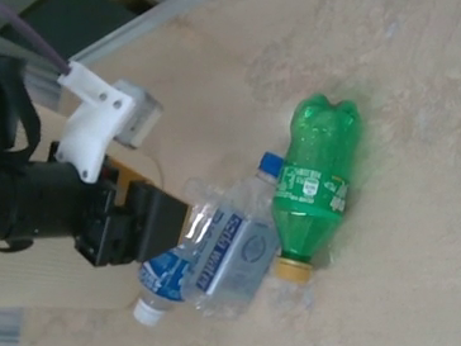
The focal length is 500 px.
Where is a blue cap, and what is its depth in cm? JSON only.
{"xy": [270, 162], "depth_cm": 46.3}
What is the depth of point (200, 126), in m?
0.61
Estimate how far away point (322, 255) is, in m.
0.45
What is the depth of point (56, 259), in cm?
50.1
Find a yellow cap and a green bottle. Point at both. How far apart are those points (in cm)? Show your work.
Yellow cap: at (289, 270), depth: about 41.5 cm
Green bottle: at (326, 128), depth: about 42.0 cm
Difference in the image plane: about 12.3 cm
Depth difference = 42.0 - 41.5 = 0.5 cm
Distance = sqrt(difference in the image plane^2 + depth difference^2) = sqrt(12.3^2 + 0.5^2) = 12.3 cm
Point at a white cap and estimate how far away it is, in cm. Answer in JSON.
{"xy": [146, 314], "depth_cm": 52.1}
